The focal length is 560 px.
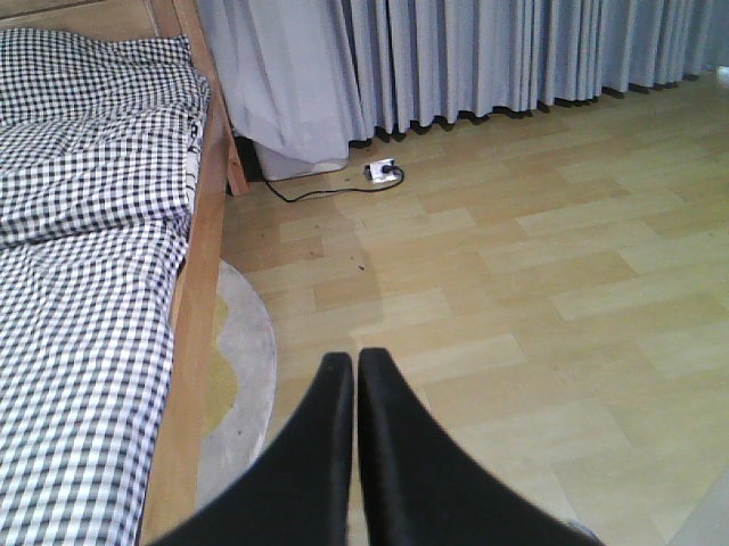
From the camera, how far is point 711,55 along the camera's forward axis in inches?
93.71

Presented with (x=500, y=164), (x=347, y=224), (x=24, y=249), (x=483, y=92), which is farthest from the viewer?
(x=483, y=92)

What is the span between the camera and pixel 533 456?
111.0cm

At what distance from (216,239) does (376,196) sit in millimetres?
738

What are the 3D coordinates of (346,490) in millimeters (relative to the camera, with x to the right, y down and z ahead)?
(-1, 36, 84)

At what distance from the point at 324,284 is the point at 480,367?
512 mm

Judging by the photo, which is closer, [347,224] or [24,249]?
[24,249]

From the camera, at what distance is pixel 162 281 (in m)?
0.95

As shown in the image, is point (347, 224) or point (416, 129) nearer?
point (347, 224)

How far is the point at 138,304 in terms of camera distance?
87.3 cm

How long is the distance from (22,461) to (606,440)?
1000 mm

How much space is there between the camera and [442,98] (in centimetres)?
231.9

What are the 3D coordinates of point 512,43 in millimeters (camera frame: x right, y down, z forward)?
(621, -797, 2213)

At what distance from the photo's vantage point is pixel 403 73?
2193mm

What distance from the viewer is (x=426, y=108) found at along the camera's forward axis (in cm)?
230.3

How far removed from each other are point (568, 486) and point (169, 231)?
880 mm

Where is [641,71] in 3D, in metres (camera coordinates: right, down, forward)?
(1.187, -0.728, 2.340)

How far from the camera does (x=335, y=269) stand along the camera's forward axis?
1.65 m

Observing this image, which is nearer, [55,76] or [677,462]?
[677,462]

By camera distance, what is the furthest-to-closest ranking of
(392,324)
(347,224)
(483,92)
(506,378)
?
(483,92) → (347,224) → (392,324) → (506,378)

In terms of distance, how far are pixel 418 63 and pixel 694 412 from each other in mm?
1539

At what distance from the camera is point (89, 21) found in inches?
68.86

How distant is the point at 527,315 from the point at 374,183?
0.87 m
